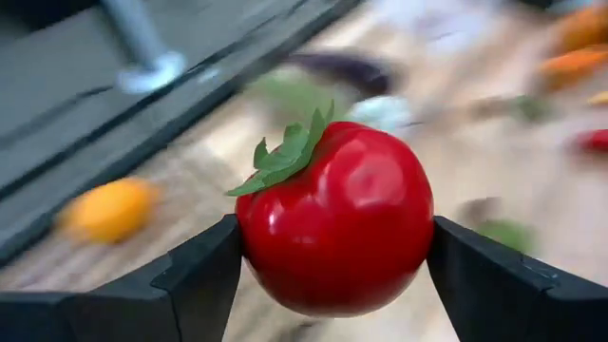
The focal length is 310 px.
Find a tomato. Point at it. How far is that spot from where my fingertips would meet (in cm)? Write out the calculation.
Where the fingertips would meet: at (335, 227), depth ≈ 11.0 cm
Tomato: at (336, 226), depth ≈ 8.0 cm
Ahead = object depth - fingertip depth = 8.0 - 11.0 = -3.0 cm
Right of the fingertips ≈ -0.2 cm
Down from the fingertips ≈ -0.5 cm
Total distance = sqrt(ahead^2 + right^2 + down^2) = sqrt((-3.0)^2 + (-0.2)^2 + (-0.5)^2) = 3.0 cm
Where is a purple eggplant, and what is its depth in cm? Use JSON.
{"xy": [351, 67], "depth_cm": 41.1}
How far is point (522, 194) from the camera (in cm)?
34.6
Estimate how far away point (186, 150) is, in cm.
39.0
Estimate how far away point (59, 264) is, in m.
0.314
